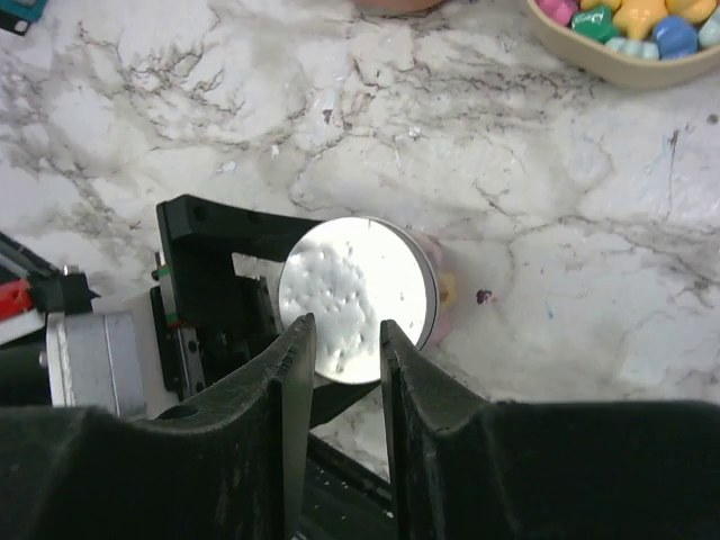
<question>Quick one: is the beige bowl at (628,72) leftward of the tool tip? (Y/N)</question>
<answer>N.</answer>
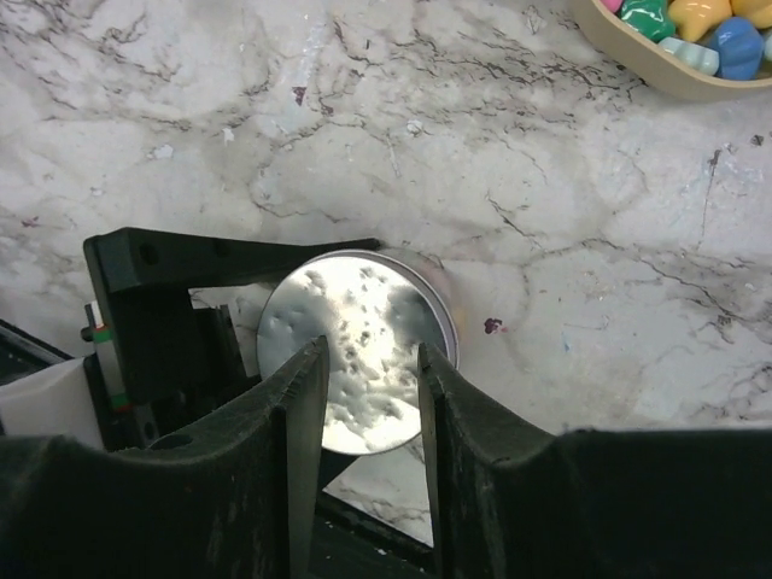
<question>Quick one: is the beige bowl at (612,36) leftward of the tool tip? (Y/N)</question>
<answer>N.</answer>
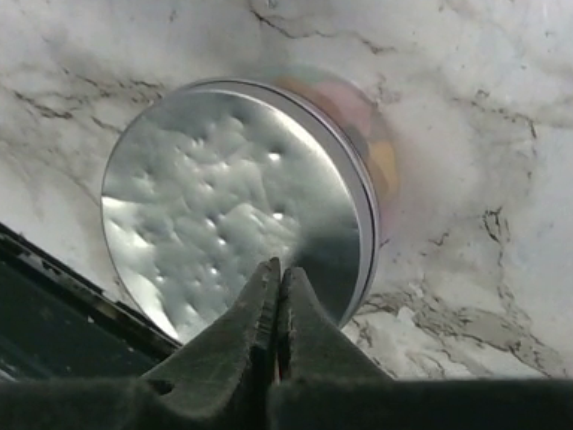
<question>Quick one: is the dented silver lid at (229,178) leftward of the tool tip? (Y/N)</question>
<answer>Y.</answer>
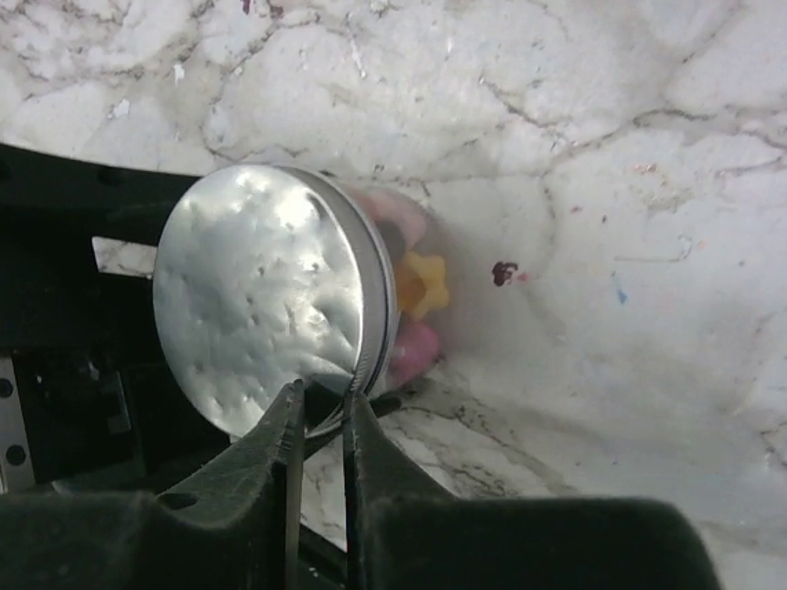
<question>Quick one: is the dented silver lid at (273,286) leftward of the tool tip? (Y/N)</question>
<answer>Y.</answer>
